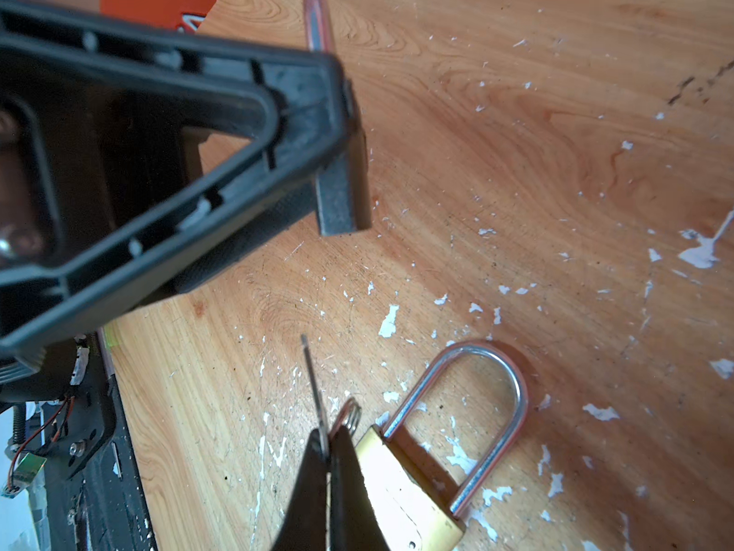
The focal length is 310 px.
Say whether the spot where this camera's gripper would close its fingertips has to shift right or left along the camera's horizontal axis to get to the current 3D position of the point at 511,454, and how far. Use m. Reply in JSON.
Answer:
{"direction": "right", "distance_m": 0.079}

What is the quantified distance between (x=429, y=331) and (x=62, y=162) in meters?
0.169

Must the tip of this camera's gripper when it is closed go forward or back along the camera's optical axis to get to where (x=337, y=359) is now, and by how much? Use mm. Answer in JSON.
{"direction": "forward", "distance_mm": 105}

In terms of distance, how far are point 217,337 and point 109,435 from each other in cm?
14.5

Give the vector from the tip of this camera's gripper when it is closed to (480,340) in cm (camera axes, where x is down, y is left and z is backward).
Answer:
(-1.6, -7.2, -7.9)

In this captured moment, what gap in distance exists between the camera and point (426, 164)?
0.699ft

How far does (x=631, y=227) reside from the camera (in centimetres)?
16.4

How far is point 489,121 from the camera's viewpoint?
204 mm

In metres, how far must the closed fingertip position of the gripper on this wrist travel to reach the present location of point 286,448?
0.123

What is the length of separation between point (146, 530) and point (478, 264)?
0.982ft

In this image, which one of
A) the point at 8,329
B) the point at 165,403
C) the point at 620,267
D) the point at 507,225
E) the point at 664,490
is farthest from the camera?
the point at 165,403

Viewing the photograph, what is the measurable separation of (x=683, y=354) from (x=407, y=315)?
115mm

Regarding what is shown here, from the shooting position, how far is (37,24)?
4.8cm

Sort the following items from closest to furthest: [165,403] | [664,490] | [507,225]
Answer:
[664,490] < [507,225] < [165,403]

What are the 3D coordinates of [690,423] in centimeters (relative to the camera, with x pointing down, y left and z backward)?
(5.4, -12.5, -14.0)

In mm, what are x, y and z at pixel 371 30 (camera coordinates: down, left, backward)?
(-201, -3, -267)

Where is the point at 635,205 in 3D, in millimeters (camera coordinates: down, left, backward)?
(-32, -127, -166)

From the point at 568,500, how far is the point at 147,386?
0.996 ft

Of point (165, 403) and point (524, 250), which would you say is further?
point (165, 403)

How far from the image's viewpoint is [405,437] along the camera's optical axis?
0.572ft

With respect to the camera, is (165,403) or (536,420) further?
(165,403)

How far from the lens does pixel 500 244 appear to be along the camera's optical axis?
7.20 inches

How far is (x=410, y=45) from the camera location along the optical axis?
0.804 feet

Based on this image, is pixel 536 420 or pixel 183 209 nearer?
pixel 183 209

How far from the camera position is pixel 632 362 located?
0.495ft

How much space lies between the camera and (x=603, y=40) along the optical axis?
191 millimetres

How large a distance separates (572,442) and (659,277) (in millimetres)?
79
